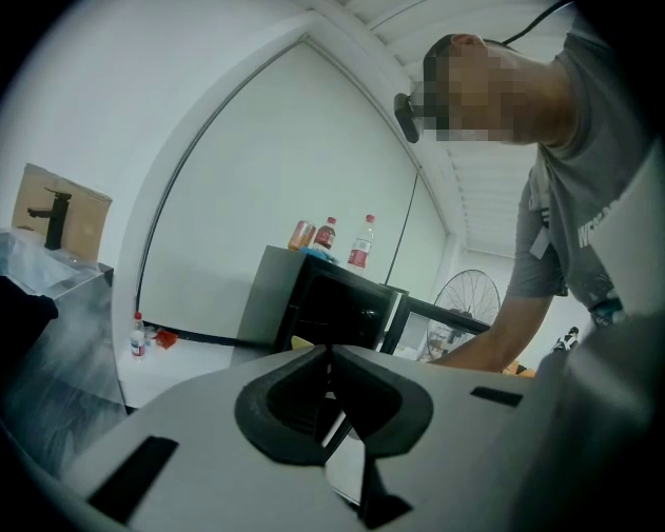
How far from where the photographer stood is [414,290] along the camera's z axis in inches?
77.59

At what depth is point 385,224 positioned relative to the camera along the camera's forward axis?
1307 millimetres

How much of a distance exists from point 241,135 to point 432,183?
2115 mm

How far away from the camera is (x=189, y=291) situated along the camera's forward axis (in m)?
0.584

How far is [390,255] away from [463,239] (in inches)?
102.33

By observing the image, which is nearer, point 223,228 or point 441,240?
point 223,228

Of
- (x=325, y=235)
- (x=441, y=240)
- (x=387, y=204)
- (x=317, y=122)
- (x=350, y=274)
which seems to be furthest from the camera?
(x=441, y=240)

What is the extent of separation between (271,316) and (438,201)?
2.580 m

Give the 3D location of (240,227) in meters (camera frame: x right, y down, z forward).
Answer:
(-0.435, -0.187, 0.683)

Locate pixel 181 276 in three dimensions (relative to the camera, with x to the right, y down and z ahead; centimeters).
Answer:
(-68.0, 4.6, 55.7)

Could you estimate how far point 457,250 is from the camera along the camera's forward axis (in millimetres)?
2673

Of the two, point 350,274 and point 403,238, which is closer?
point 350,274

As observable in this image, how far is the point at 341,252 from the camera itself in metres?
1.071

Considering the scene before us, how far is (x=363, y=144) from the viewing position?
1.018 meters

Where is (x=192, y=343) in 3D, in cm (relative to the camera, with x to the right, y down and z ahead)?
(-70.8, 39.4, 59.7)

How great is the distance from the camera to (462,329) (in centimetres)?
35.3

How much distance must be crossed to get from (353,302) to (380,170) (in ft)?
3.897

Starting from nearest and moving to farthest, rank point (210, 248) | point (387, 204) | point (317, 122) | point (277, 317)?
point (277, 317) < point (210, 248) < point (317, 122) < point (387, 204)

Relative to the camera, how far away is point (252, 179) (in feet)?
2.190

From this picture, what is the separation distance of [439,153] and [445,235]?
159.4cm

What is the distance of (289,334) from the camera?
0.275 meters

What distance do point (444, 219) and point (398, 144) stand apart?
5.351 feet

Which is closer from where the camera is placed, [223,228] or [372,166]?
[223,228]
